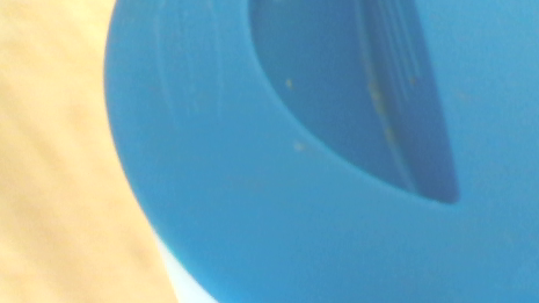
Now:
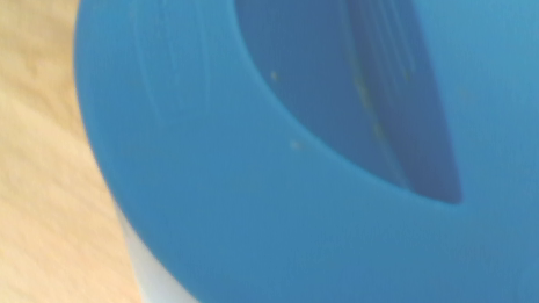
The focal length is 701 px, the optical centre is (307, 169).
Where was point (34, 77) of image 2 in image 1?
out of view
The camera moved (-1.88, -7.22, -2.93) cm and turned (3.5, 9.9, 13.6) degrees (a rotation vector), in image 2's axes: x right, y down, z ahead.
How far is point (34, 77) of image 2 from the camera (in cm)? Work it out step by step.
In image 1: out of view, so can't triangulate
Depth ≈ 33.1 cm
